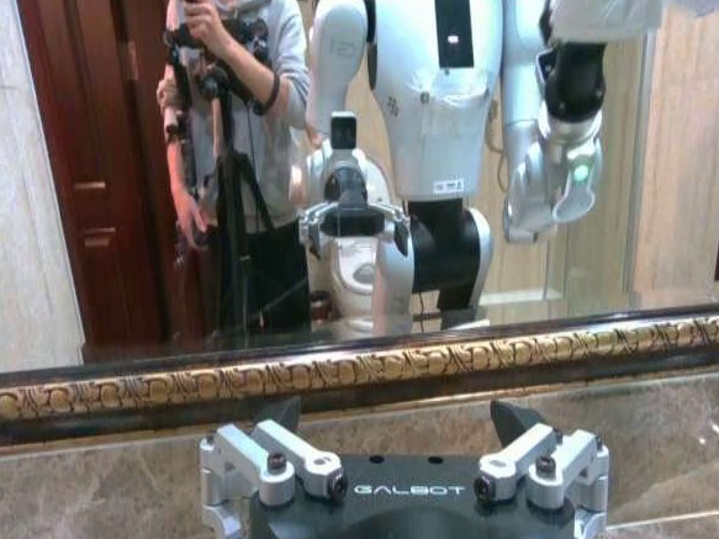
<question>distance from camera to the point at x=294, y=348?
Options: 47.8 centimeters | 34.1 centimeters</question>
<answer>34.1 centimeters</answer>
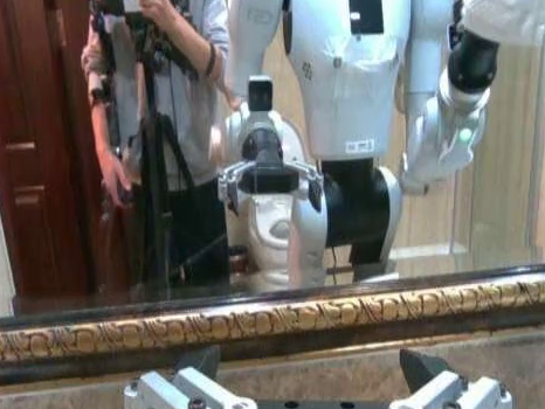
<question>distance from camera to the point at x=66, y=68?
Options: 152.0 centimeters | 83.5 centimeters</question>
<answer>152.0 centimeters</answer>
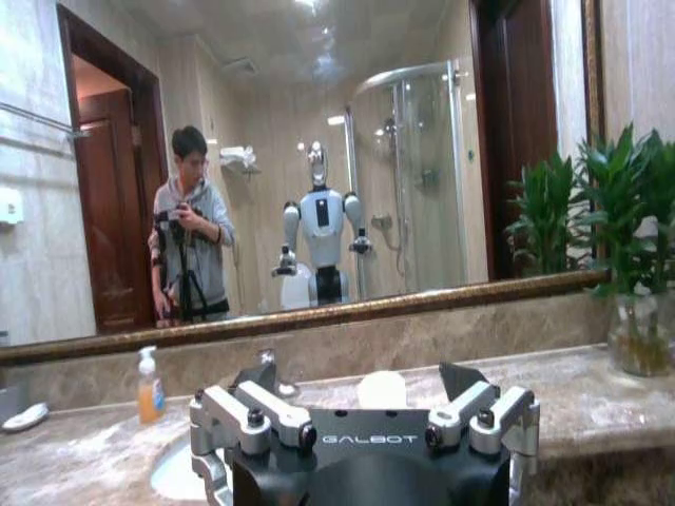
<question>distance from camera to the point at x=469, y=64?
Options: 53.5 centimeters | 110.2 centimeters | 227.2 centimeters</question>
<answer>227.2 centimeters</answer>
